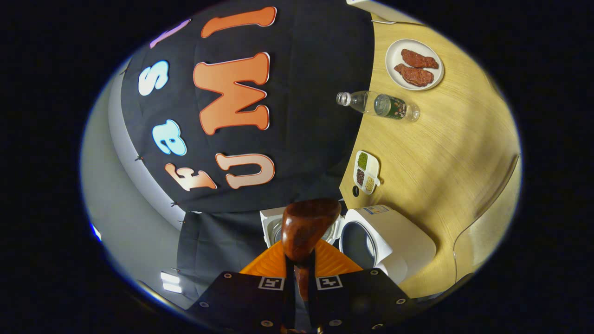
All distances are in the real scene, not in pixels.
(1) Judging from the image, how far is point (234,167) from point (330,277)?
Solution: ~82.0 centimetres
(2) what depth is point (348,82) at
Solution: That's 51.2 centimetres.
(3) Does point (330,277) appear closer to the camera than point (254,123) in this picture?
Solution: yep
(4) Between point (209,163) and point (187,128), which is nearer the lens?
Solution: Should be point (187,128).
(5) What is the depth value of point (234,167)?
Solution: Somewhere near 78.7 centimetres.
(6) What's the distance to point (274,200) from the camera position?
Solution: 105.1 centimetres from the camera.
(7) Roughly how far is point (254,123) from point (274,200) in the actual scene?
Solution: Looks like 65.2 centimetres.
